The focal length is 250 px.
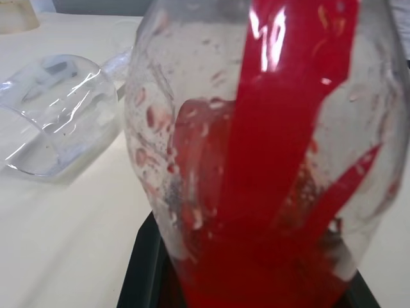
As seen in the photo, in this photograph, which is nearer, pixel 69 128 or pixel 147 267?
pixel 147 267

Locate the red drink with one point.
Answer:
(269,193)

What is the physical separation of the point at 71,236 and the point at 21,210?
0.047m

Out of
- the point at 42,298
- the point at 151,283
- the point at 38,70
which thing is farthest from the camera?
the point at 38,70

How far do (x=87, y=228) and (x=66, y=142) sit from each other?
6.1 cm

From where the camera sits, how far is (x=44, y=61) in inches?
7.00

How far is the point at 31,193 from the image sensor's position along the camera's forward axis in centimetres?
17.5

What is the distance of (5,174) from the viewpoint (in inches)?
7.49

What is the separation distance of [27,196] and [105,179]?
0.172 feet

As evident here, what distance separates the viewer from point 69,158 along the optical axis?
0.588 ft

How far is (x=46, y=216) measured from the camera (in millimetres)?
160

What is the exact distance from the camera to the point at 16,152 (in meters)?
0.207

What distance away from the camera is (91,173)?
18.7 centimetres

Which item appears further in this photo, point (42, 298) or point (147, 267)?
point (42, 298)

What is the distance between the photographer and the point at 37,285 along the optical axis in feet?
0.418

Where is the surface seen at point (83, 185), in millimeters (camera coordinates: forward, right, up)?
(179, -86, -22)

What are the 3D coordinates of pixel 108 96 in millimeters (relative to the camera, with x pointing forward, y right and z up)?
(199, -76, 46)

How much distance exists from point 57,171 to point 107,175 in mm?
40
